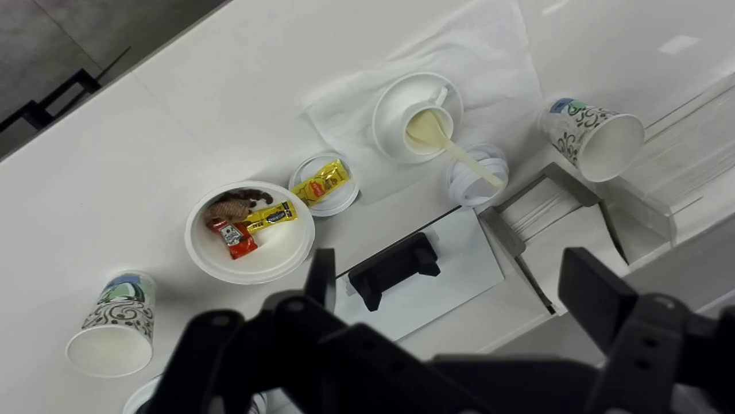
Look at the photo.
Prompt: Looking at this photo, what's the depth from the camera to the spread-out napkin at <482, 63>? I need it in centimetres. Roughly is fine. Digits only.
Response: 52

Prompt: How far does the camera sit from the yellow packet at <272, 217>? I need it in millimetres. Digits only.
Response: 538

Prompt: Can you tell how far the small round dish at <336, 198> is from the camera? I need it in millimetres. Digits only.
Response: 562

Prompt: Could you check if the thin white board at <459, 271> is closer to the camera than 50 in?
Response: Yep

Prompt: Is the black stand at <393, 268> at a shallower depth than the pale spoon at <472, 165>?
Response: Nope

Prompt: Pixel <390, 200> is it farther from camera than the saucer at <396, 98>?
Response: Yep

